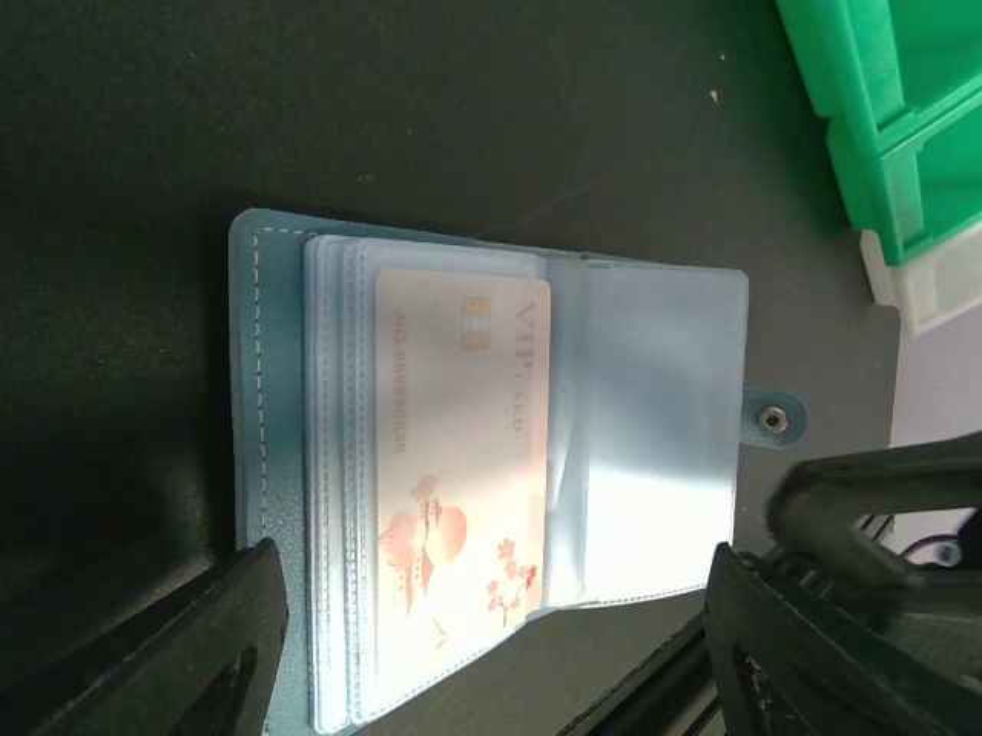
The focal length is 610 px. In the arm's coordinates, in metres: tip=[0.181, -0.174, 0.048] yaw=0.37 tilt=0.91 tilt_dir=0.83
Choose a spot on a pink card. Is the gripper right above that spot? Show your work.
Pink card: at (462, 348)
Where the gripper would land: (375, 534)
Gap right in the picture ≈ 0.023 m
Gap up in the picture ≈ 0.035 m
Picture right, in the arm's axes = (cos(yaw), sin(yaw)) = (cos(0.37), sin(0.37)) = (0.932, 0.362)
Picture up, in the arm's axes = (-sin(yaw), cos(yaw)) = (-0.362, 0.932)
Move = gap right · picture right + gap up · picture up = 0.023 · (0.932, 0.362) + 0.035 · (-0.362, 0.932) = (0.009, 0.041) m
Goal = tip + move = (0.181, -0.174) + (0.009, 0.041) = (0.190, -0.133) m
Length of the move = √(0.009² + 0.041²) = 0.042 m
Lined up (within 0.02 m)? 0.042 ≥ 0.02, so no
